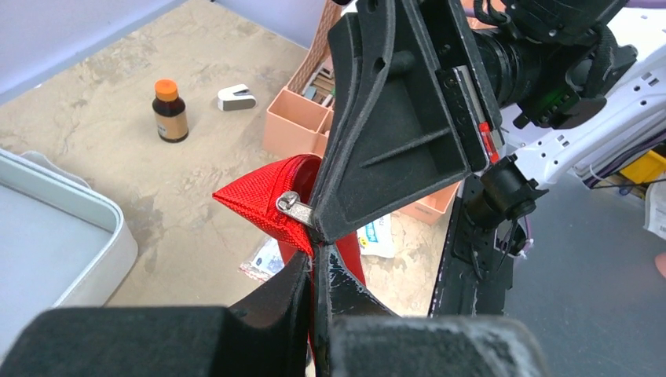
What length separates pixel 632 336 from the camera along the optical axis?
0.565m

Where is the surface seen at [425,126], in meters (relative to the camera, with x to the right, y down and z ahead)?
(0.043, -0.032, 0.165)

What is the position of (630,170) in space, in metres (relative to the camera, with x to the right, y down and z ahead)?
(0.686, -0.051, 0.782)

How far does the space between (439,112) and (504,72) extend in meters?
0.066

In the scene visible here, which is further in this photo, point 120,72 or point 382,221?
point 120,72

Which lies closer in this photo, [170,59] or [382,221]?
[382,221]

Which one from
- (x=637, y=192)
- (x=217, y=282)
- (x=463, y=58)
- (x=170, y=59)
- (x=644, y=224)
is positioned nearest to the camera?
(x=463, y=58)

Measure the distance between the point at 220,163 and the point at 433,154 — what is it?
0.445 metres

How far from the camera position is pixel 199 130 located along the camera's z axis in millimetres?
564

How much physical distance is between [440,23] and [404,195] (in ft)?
0.290

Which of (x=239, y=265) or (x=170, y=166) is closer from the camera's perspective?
(x=239, y=265)

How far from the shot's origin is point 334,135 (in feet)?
0.509

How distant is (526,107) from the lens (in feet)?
0.834

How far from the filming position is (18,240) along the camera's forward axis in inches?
15.53

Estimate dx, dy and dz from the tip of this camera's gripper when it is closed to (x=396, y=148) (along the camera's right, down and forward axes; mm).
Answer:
(34, -45, 7)

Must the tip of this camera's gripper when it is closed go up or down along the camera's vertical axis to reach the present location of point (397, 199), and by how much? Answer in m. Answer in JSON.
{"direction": "up", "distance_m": 0.021}

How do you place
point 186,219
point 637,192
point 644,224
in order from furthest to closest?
point 637,192, point 644,224, point 186,219

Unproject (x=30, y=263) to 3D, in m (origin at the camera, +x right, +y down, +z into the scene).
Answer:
(-0.355, 0.083, 0.386)

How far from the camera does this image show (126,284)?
40.8cm

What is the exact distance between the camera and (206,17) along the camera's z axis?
0.738 meters

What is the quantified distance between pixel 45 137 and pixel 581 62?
64.1 cm

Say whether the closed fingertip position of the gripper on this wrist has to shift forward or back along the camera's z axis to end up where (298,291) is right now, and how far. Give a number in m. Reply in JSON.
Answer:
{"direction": "back", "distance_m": 0.056}

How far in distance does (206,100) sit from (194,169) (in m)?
0.155

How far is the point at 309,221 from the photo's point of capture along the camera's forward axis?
135 millimetres

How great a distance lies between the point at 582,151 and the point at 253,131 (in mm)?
498

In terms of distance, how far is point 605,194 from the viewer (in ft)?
2.501

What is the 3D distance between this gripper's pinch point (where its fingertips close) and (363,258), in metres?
0.380
